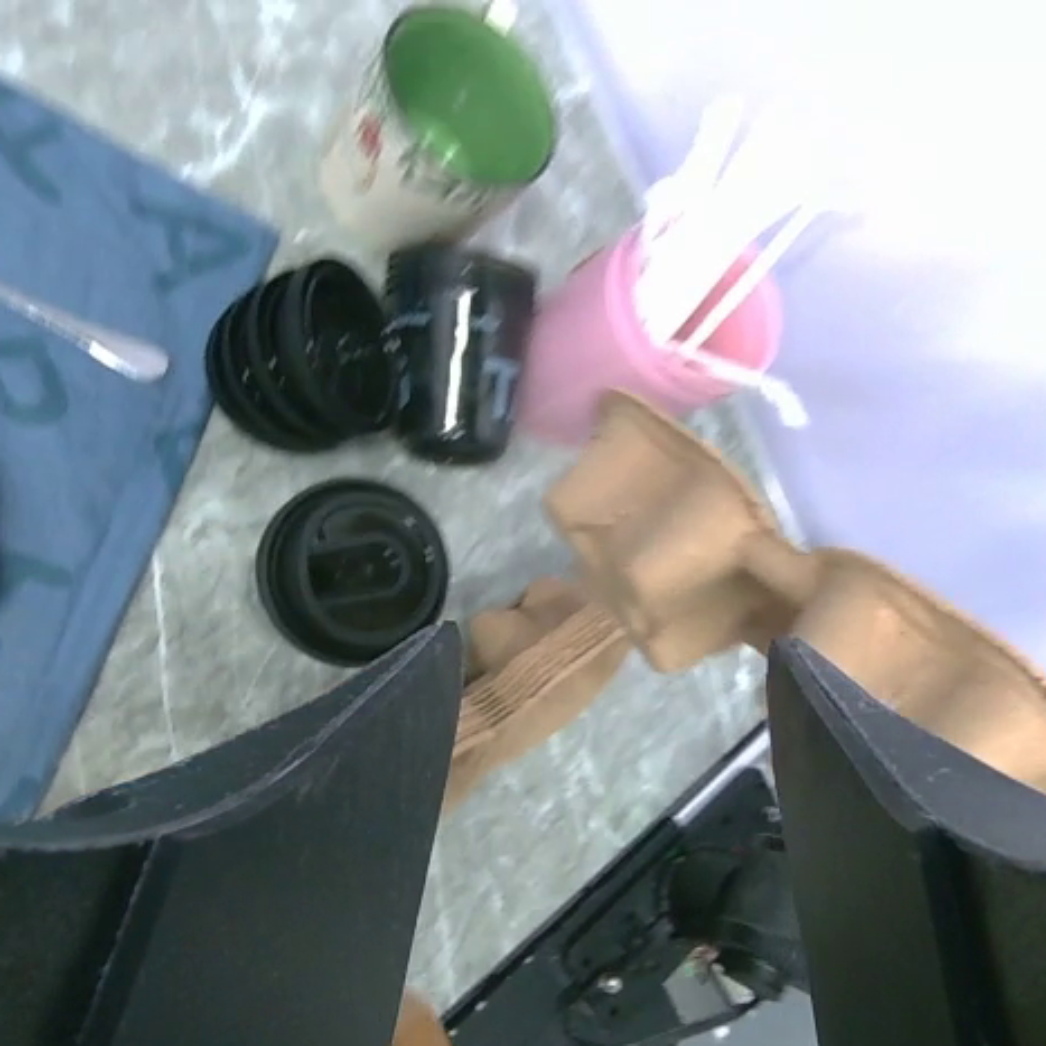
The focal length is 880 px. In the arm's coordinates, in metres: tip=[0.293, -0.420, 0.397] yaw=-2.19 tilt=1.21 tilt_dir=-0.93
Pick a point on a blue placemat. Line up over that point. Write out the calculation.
Blue placemat: pixel (45, 207)
Where the gripper would land: (171, 700)
Error right in the image ≈ -0.087 m
Error up in the image ≈ 0.238 m
Image right, in the arm's axes = (cos(yaw), sin(yaw)) = (cos(-2.19), sin(-2.19)) = (-0.580, -0.814)
Image up, in the arm's axes = (-sin(yaw), cos(yaw)) = (0.814, -0.580)
Move = error right × image right + error up × image up = -0.087 × (-0.580, -0.814) + 0.238 × (0.814, -0.580) = (0.244, -0.067) m
Goal = tip + move = (0.293, -0.420) + (0.244, -0.067) = (0.537, -0.487) m
Distance to move = √(0.244² + (-0.067)²) = 0.253 m
Lined up to begin with (within 0.02 m)? 0.253 ≥ 0.02, so no
